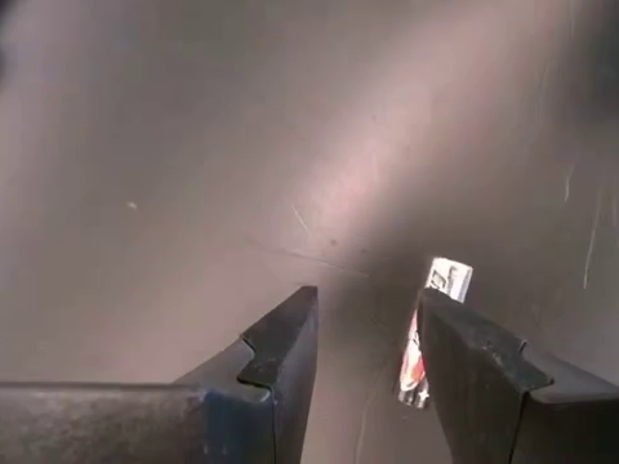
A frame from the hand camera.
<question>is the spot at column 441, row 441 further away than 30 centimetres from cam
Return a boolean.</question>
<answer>false</answer>
